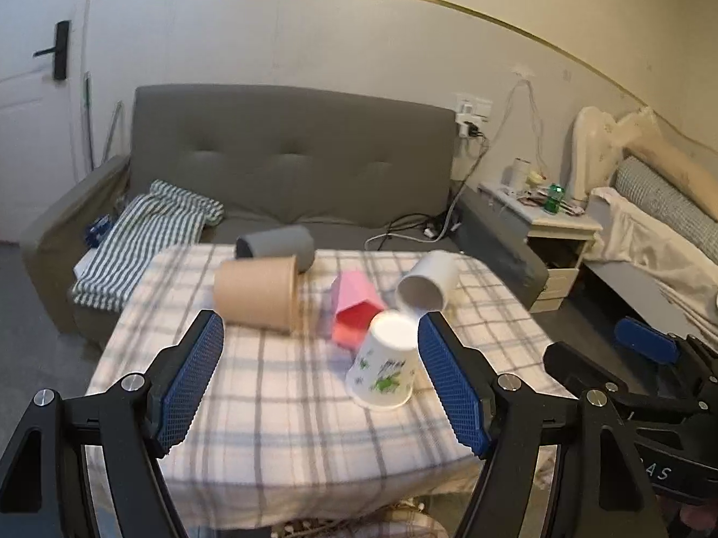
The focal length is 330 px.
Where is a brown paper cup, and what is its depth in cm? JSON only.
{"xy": [255, 292], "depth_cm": 34.1}
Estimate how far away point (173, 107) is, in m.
0.98
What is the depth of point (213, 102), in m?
0.99
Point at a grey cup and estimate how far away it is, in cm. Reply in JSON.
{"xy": [284, 241], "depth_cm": 45.2}
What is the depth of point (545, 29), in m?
1.00
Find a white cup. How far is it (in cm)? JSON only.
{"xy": [381, 375], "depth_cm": 27.4}
